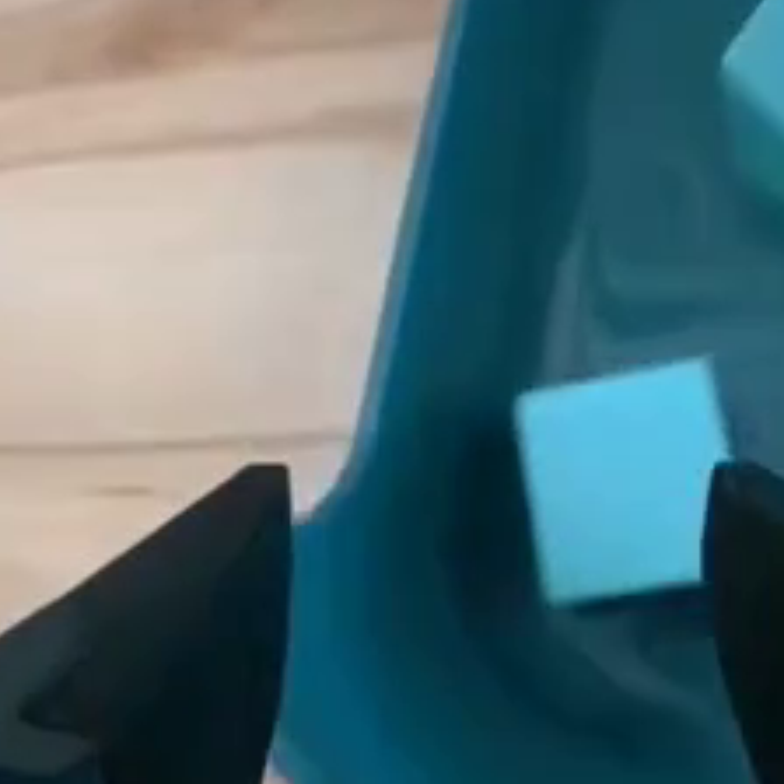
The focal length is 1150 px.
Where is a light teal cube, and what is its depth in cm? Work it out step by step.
Position in the image: (624, 435)
Opposite edges: (610, 377), (646, 591)
Size in pixels = sqrt((646 - 610)^2 + (591 - 377)^2) = 217 px
Actual size: about 3.1 cm
Depth = focal length * actual size / size in pixels = 1150 * 3.1 / 217 = 16.4 cm
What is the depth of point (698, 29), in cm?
20.5
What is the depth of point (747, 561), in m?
0.093
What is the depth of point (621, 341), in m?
0.196
